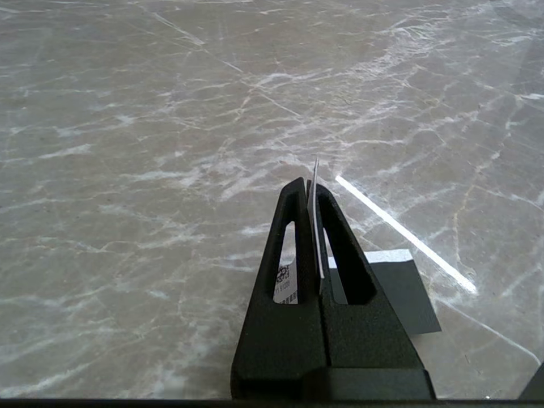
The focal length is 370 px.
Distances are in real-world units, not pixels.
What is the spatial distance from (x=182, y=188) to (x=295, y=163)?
0.069m

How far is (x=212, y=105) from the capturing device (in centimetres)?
26.2

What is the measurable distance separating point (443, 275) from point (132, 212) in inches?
5.94

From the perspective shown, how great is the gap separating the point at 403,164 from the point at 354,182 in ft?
0.140

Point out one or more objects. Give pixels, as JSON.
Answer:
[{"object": "dark grey bent strip", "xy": [398, 286]}]

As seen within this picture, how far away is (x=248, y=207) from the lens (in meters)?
0.190

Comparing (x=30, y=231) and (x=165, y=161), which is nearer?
(x=30, y=231)

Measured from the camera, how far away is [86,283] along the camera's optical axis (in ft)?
0.480

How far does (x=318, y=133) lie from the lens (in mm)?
250

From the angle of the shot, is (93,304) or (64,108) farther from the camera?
(64,108)

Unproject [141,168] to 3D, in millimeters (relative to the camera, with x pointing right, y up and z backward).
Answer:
(-72, 20, -202)

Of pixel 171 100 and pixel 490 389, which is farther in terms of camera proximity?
pixel 171 100

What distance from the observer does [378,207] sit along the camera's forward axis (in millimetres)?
202

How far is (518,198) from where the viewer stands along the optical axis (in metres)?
0.223

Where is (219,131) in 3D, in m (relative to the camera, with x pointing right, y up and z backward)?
(-0.034, 0.047, -0.239)

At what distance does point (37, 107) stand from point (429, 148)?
259 millimetres

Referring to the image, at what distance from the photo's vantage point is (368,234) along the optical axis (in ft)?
0.610

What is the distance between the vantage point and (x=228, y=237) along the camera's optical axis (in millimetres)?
173
